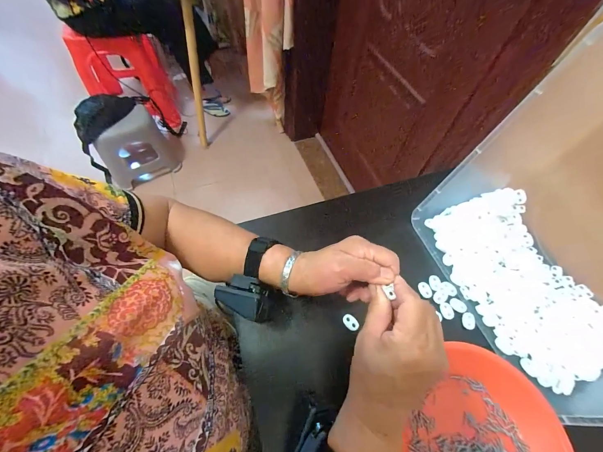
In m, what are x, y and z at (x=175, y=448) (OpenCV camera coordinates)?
(-0.091, 0.160, 0.191)

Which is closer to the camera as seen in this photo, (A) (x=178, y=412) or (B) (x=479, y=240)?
(A) (x=178, y=412)

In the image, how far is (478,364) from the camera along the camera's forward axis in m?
0.321

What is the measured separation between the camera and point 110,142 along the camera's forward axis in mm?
1233

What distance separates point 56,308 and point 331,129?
5.159 feet

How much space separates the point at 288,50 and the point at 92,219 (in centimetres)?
118.5

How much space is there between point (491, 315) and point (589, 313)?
124 millimetres

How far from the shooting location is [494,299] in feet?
1.218

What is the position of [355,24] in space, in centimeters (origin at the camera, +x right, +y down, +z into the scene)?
(20.4, -76.5, 100.4)

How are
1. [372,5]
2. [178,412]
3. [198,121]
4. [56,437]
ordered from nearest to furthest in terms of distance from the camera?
[56,437] → [178,412] → [372,5] → [198,121]

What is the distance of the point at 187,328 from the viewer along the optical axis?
25.5 cm

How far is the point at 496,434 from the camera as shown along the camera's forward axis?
0.981 feet

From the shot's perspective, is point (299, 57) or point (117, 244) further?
point (299, 57)

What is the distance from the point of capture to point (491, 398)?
1.038 ft

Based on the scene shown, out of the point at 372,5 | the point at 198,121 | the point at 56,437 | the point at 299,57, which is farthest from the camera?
the point at 198,121

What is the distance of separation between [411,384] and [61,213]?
0.313m

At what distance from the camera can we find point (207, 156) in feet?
5.861

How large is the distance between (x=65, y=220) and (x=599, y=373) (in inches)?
23.16

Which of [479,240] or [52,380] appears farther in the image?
[479,240]

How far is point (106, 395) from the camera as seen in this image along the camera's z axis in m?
0.173

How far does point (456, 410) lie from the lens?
0.310 m

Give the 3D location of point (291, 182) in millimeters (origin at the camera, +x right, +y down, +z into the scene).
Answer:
(-67, -300, 1815)

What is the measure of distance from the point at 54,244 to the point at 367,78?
1.361 m
